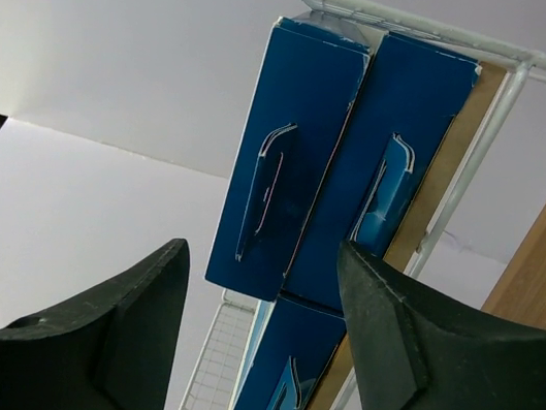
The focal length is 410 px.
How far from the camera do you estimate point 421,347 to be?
6.9 cm

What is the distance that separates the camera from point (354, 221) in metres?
0.16

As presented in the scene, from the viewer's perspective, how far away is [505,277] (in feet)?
1.17

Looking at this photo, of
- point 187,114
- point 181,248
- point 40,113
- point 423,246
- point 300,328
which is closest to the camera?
point 181,248

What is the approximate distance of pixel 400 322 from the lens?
0.08 metres

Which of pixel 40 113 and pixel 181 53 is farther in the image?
pixel 40 113

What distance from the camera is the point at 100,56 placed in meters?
0.53

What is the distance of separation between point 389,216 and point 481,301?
0.62 meters

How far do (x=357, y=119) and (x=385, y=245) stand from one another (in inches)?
2.00

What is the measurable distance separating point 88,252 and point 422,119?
564mm

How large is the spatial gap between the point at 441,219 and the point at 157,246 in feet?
1.71

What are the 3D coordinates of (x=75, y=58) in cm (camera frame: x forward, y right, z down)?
(54.4, -27.1, -20.2)

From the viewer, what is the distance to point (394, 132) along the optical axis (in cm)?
14.0

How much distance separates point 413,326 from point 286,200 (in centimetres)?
8.6

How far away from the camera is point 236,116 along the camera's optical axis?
1.865 feet

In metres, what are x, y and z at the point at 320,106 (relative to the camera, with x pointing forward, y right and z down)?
(0.139, 0.016, -0.034)

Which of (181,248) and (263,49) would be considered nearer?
(181,248)

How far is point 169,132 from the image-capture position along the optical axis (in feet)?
2.05

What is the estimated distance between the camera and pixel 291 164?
0.15m

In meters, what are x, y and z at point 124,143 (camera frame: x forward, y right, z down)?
(0.669, -0.248, -0.103)

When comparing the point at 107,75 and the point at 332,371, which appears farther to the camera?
the point at 107,75

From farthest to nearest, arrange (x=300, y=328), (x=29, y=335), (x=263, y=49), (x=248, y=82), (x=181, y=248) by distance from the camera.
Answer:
1. (x=248, y=82)
2. (x=263, y=49)
3. (x=300, y=328)
4. (x=181, y=248)
5. (x=29, y=335)

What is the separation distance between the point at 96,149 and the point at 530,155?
2.093 ft
